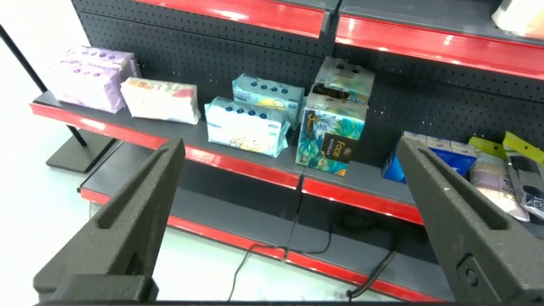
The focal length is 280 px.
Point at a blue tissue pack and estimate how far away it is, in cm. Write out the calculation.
Position in the image: (248, 127)
Edges: (241, 148), (250, 104)
Apparent size = √((250 - 241)² + (148 - 104)²) = 45 px
Physical size ≈ 11.8 cm
Distance from the camera = focal length · physical size / apparent size = 280 · 11.8 / 45 = 73.4 cm
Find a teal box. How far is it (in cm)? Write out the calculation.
Position in the image: (333, 118)
Edges: (301, 124), (357, 141)
Apparent size = √((357 - 301)² + (141 - 124)²) = 59 px
Physical size ≈ 12.8 cm
Distance from the camera = focal length · physical size / apparent size = 280 · 12.8 / 59 = 60.7 cm
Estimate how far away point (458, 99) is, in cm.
73.2
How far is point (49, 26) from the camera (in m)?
1.58
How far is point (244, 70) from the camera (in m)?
0.85
